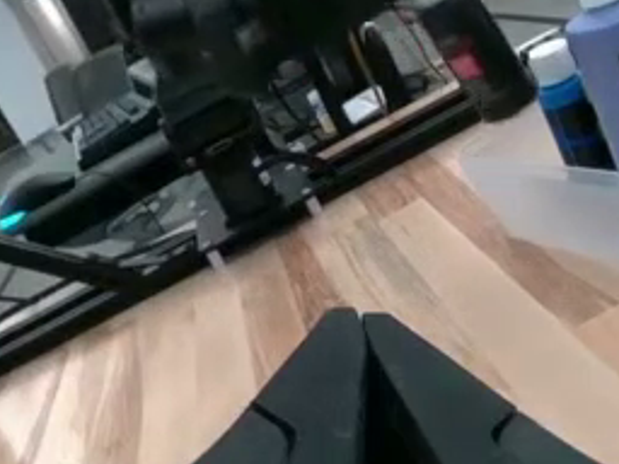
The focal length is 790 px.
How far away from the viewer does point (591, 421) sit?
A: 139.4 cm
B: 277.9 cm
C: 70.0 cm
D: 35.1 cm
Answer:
D
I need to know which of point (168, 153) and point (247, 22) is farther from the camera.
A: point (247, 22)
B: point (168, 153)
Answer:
B
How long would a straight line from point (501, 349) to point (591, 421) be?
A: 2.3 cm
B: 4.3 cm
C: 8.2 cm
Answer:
C
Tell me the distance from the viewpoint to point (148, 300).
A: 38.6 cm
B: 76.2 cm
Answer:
B
